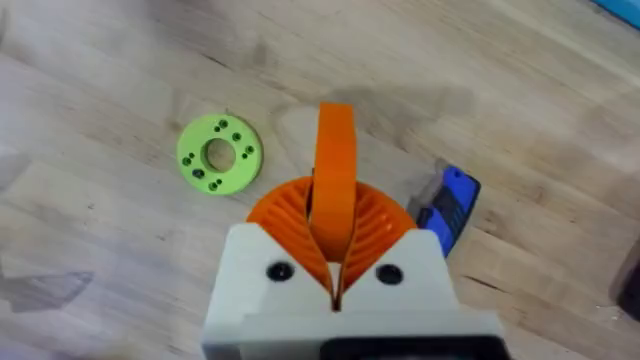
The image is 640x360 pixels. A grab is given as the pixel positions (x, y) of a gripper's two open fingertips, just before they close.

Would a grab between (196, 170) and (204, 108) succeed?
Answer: No

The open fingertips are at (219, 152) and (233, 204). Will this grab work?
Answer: Yes

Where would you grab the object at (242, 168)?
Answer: [[221, 102], [224, 154]]

